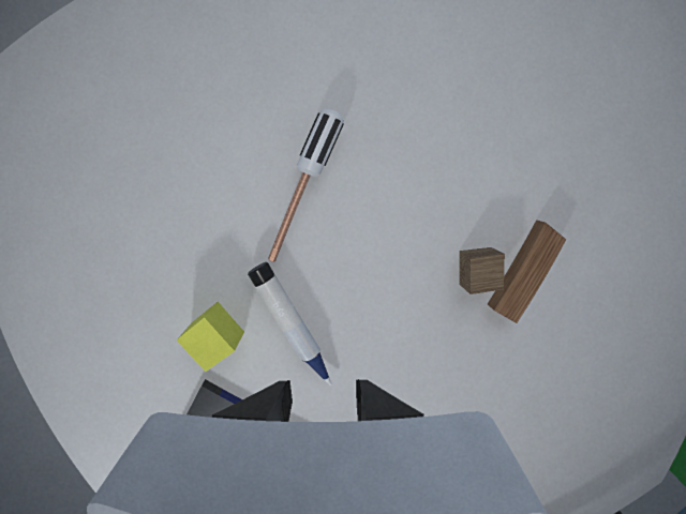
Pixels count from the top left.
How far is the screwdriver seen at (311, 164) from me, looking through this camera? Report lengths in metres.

0.228 m

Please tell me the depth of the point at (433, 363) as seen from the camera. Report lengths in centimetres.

29.0 cm

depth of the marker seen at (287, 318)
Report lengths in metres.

0.255 m

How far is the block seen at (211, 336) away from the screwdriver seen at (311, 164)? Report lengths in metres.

0.145 m

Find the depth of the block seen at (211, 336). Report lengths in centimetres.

23.9 cm

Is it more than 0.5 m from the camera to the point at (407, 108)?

Nope

